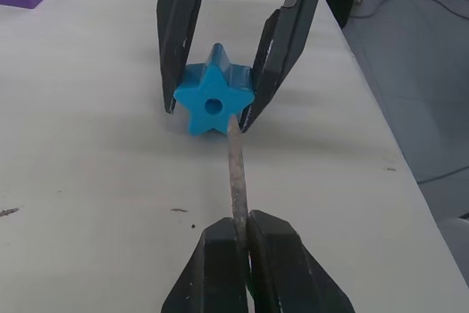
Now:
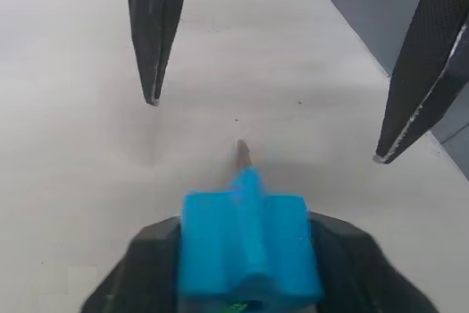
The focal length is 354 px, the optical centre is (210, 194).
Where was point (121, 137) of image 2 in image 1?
[146, 61]
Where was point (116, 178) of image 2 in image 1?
[139, 82]
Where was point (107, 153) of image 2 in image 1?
[135, 68]
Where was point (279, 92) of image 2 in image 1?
hidden
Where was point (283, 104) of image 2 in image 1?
hidden
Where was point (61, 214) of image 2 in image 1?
[101, 95]
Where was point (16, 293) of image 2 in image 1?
[70, 128]
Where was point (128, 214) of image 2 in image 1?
[143, 100]
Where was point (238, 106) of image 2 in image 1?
[231, 52]
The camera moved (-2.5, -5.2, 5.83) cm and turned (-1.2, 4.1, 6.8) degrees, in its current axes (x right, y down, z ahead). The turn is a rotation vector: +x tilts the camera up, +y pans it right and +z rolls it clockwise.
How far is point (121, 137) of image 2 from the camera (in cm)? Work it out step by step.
Match in image 1: (146, 61)
Lens distortion: small
Corrected for the turn = (146, 61) rotated by (1.2, -4.1, -6.8) degrees = (103, 60)
Disparity in y = 60 - 137 = -77 px
Pixels from centre = 60 - 194 = -134 px
Depth = (focal length · move down - pixels from centre · move ahead) / disparity = (354 · (-5.2) - (-134) · 5.83) / (-77) = (-1840.8 - (-781.22)) / (-77) = -1059.58 / (-77) = 13.8 cm
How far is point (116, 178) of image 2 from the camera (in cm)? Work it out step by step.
Match in image 1: (139, 82)
Lens distortion: small
Corrected for the turn = (139, 82) rotated by (1.2, -4.1, -6.8) degrees = (98, 83)
Disparity in y = 83 - 178 = -95 px
Pixels from centre = 83 - 194 = -111 px
Depth = (focal length · move down - pixels from centre · move ahead) / disparity = (354 · (-5.2) - (-111) · 5.83) / (-95) = (-1840.8 - (-647.13)) / (-95) = -1193.67 / (-95) = 12.6 cm
